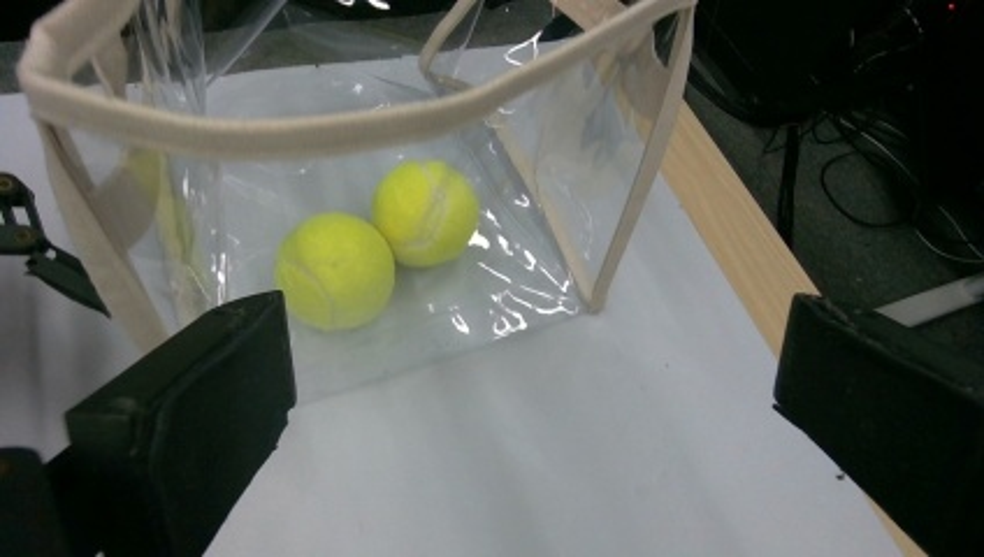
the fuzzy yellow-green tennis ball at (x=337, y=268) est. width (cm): 6.2
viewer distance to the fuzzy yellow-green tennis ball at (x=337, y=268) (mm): 264
